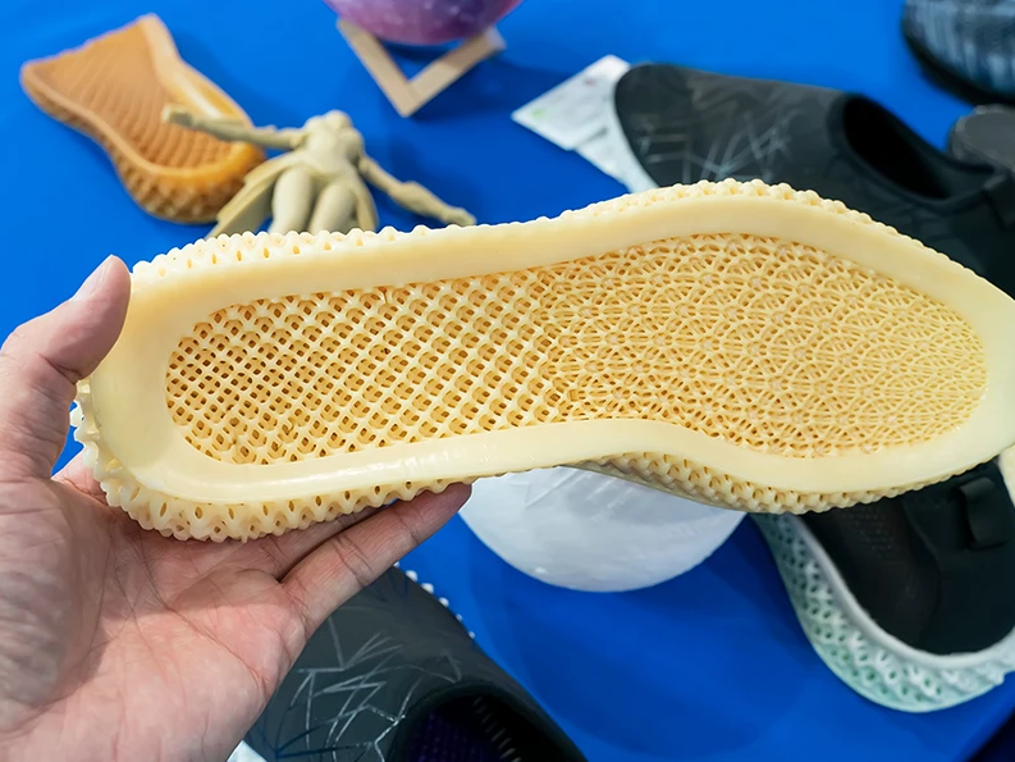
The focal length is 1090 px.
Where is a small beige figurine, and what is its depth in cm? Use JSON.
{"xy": [311, 179], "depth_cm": 53.3}
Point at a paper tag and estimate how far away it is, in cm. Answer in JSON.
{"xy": [575, 105], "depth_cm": 63.1}
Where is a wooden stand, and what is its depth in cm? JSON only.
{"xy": [428, 76], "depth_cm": 63.4}
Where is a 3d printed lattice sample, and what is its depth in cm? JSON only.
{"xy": [557, 365], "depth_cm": 35.8}
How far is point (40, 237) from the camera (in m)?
0.574
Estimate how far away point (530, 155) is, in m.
0.613
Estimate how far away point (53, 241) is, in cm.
57.2
